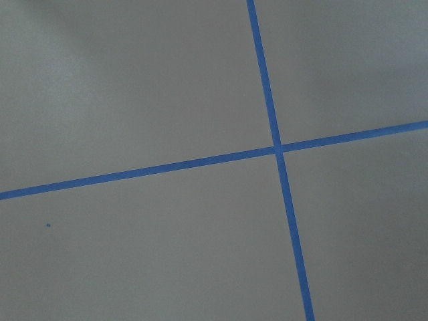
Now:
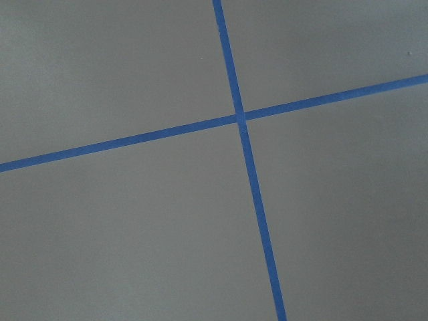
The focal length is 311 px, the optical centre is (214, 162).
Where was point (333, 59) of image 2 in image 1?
[364, 100]
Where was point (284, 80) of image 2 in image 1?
[319, 117]
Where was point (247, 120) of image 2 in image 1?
[284, 152]
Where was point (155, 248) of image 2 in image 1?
[195, 267]
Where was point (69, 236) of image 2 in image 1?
[116, 251]
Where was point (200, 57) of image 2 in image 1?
[243, 94]
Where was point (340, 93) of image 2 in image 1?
[370, 131]
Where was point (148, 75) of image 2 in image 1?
[196, 109]
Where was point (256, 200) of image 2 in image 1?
[291, 226]
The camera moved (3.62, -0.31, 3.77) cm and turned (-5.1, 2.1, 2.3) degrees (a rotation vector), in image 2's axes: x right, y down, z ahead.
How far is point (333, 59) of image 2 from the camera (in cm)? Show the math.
In image 1: (364, 100)
Lens distortion: small
With the camera's turn undone = (364, 100) rotated by (5.1, -2.1, -2.3) degrees = (350, 66)
Parallax in x = 350 - 333 = 17 px
Pixels from centre = 350 - 214 = 136 px
Depth = (focal length × move right - pixels from centre × move ahead) / parallax = (311 × 3.62 - 136 × 3.77) / 17 = (1125.82 - 512.72) / 17 = 613.1 / 17 = 36.1 cm
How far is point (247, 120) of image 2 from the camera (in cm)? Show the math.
In image 1: (284, 152)
Lens distortion: small
With the camera's turn undone = (284, 152) rotated by (5.1, -2.1, -2.3) degrees = (272, 122)
Parallax in x = 272 - 247 = 25 px
Pixels from centre = 272 - 214 = 58 px
Depth = (focal length × move right - pixels from centre × move ahead) / parallax = (311 × 3.62 - 58 × 3.77) / 25 = (1125.82 - 218.66) / 25 = 907.16 / 25 = 36.3 cm
